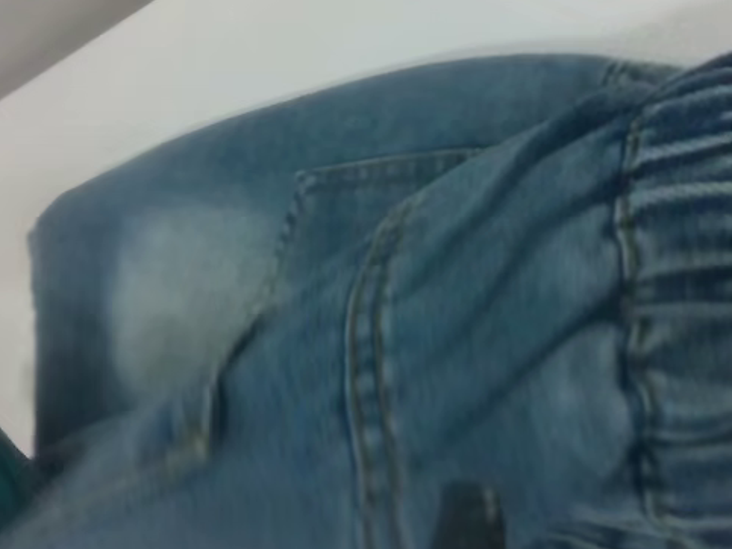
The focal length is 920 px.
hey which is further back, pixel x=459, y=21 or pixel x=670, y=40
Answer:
Pixel x=459, y=21
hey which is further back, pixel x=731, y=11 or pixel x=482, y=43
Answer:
Pixel x=482, y=43
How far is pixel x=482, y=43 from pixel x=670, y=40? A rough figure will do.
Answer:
3 in
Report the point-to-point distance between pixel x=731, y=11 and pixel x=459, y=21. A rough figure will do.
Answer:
4 in
